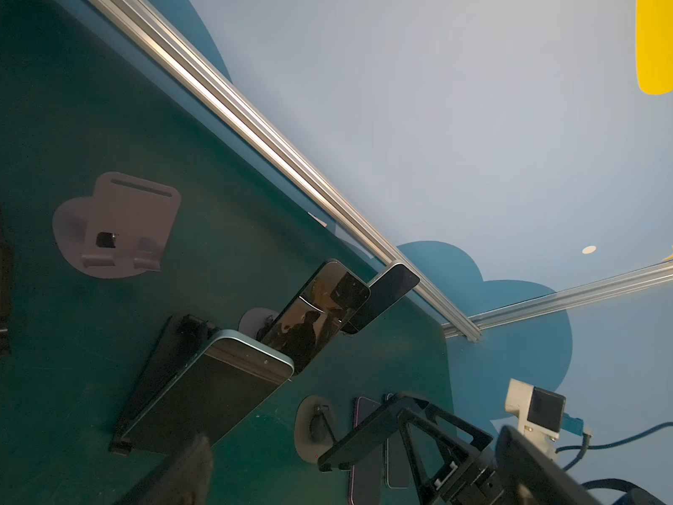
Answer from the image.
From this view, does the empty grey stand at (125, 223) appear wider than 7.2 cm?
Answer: Yes
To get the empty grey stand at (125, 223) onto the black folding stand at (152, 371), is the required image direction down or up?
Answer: Down
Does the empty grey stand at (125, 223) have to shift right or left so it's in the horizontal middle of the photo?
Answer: Right
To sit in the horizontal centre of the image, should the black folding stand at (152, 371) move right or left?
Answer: Right
